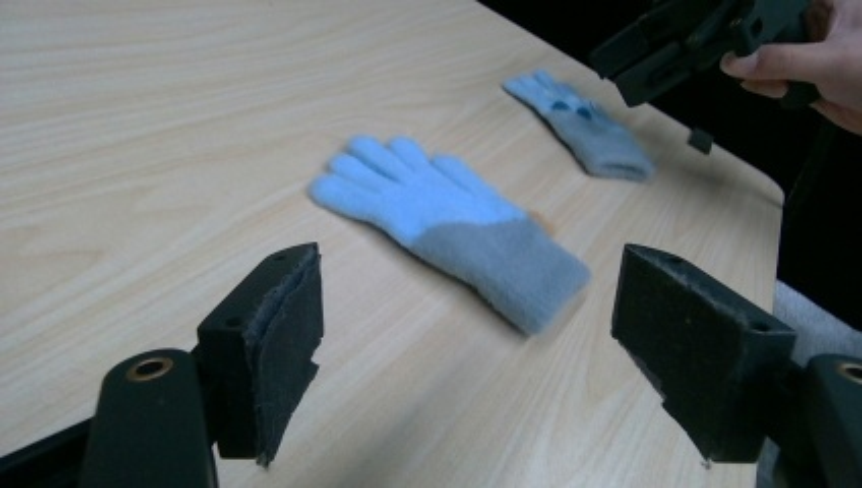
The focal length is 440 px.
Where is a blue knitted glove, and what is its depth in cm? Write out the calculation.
Pixel: (407, 192)
Edge pixels: (343, 153), (572, 296)
Size in the image = √((572 - 343)² + (296 - 153)²) = 270 px
Real size ≈ 13.0 cm
Depth = focal length · real size / size in the image = 440 · 13.0 / 270 = 21.2 cm
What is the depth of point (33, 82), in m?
0.199
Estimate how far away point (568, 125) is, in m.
0.317
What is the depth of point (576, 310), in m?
0.207
